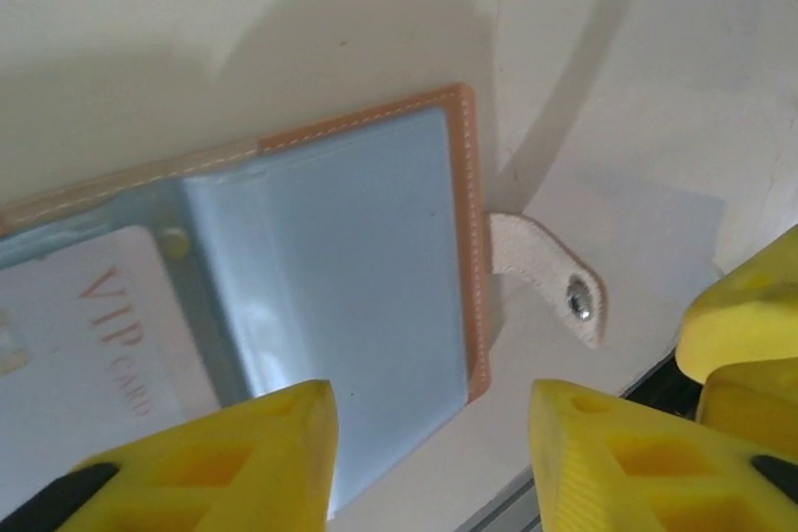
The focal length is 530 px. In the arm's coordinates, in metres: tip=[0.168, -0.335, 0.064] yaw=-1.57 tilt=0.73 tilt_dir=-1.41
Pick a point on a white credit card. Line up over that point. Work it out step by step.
White credit card: pixel (100, 371)
Spot straight below the gripper: (328, 328)
Offset right in the picture ≈ -0.044 m
Offset up in the picture ≈ 0.009 m, after correcting for the viewing angle (in raw pixels, the point is below the landing spot)
Picture right, in the arm's axes = (cos(yaw), sin(yaw)) = (cos(-1.57), sin(-1.57)) = (0.001, -1.000)
Picture up, in the arm's axes = (-sin(yaw), cos(yaw)) = (1.000, 0.001)
Move = offset right × picture right + offset up × picture up = -0.044 × (0.001, -1.000) + 0.009 × (1.000, 0.001) = (0.009, 0.044) m
Goal = tip + move = (0.168, -0.335) + (0.009, 0.044) = (0.177, -0.291) m
Length of the move = √(0.009² + 0.044²) = 0.045 m
Lined up before the move (within 0.02 m)? 0.045 ≥ 0.02, so no
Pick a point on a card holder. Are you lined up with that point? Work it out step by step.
Card holder: pixel (323, 248)
Spot straight below the gripper: (328, 328)
Offset right in the picture ≈ 0.000 m
Offset up in the picture ≈ 0.020 m
Picture right, in the arm's axes = (cos(yaw), sin(yaw)) = (cos(-1.57), sin(-1.57)) = (0.001, -1.000)
Picture up, in the arm's axes = (-sin(yaw), cos(yaw)) = (1.000, 0.001)
Move = offset right × picture right + offset up × picture up = 0.000 × (0.001, -1.000) + 0.020 × (1.000, 0.001) = (0.020, 0.000) m
Goal = tip + move = (0.168, -0.335) + (0.020, 0.000) = (0.188, -0.335) m
Length of the move = √(0.020² + 0.000²) = 0.02000 m
Lined up (within 0.02 m)? 0.02000 ≥ 0.02, so no
